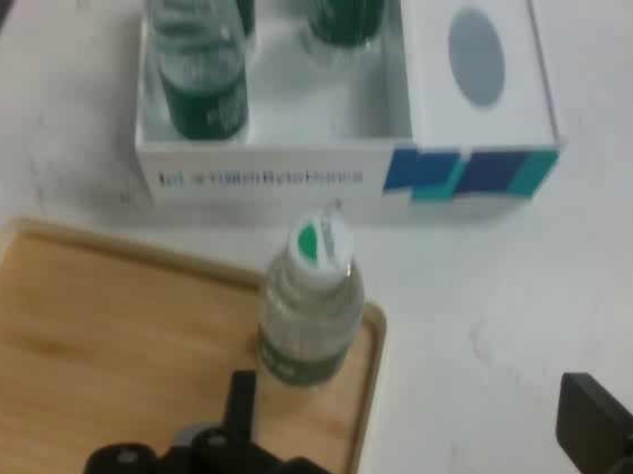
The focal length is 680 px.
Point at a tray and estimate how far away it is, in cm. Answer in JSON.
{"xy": [79, 349], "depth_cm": 47.1}
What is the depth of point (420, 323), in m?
0.483
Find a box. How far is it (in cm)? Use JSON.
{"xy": [470, 112], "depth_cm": 47.0}
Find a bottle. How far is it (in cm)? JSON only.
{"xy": [312, 308], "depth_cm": 36.3}
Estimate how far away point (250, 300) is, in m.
0.487
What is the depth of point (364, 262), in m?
0.501
